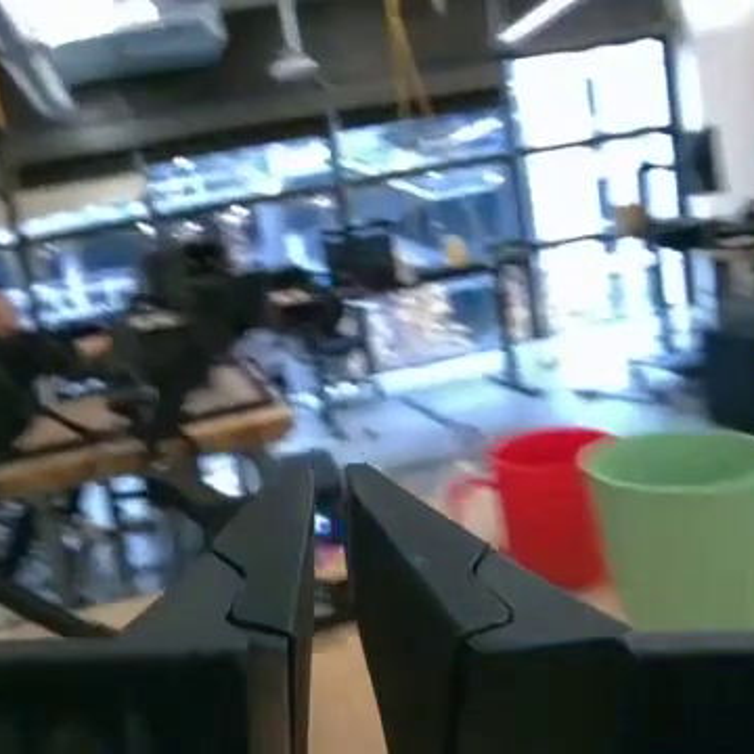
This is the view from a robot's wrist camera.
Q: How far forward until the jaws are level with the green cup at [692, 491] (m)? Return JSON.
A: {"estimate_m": 0.166}
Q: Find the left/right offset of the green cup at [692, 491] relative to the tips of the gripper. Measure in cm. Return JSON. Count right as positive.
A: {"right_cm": 17.2}
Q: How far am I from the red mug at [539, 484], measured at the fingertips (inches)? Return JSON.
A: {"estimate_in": 14.8}
